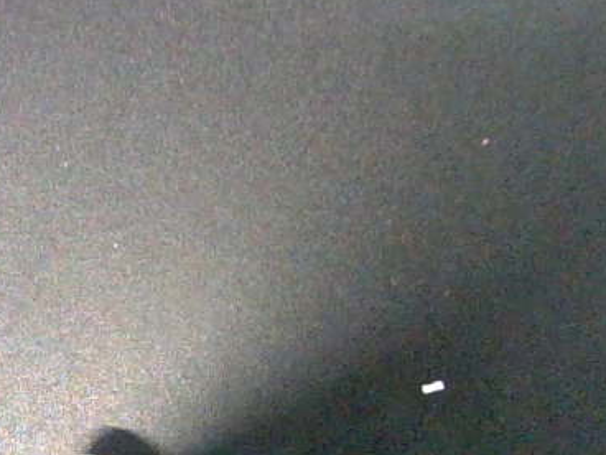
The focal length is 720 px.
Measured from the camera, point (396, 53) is 106 millimeters away.
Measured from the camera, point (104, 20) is 115 millimeters away.
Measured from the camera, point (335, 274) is 110 millimeters away.
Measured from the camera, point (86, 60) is 116 millimeters away.
